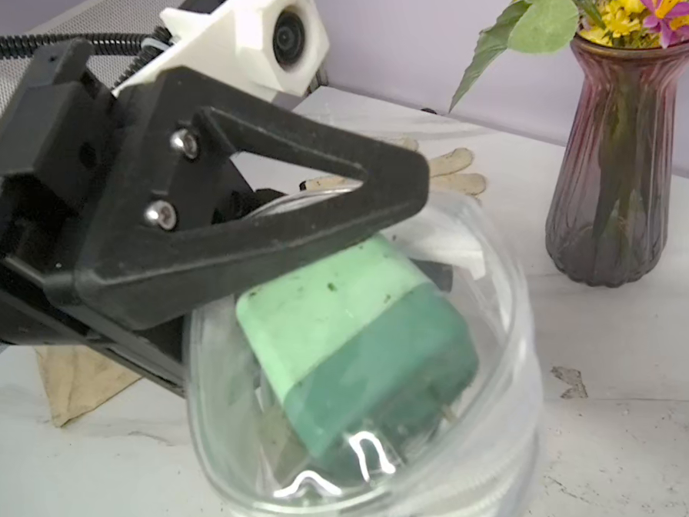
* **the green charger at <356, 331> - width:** 4.1 centimetres.
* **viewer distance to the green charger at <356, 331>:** 11.0 centimetres.
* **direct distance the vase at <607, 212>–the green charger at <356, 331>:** 38.4 centimetres.
